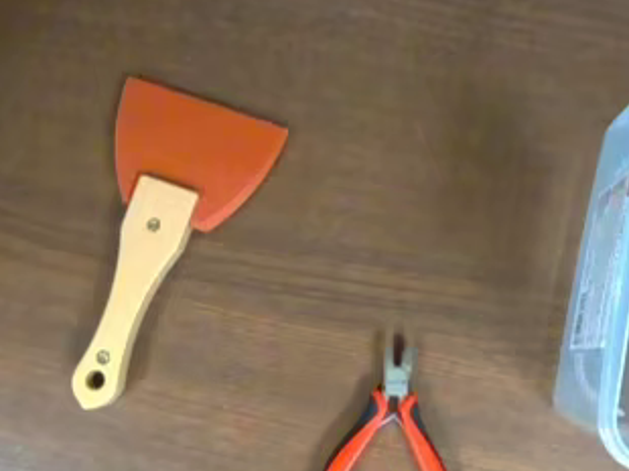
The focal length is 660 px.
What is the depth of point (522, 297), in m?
0.353
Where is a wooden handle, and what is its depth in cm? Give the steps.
Position in the image: (159, 212)
Endpoints: (96, 407), (170, 184)
Apparent size = √((170 - 96)² + (407 - 184)²) = 235 px
Physical size ≈ 12.6 cm
Distance from the camera = focal length × physical size / apparent size = 660 × 12.6 / 235 = 35.4 cm
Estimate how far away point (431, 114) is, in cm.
36.6
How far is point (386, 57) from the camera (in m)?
0.371
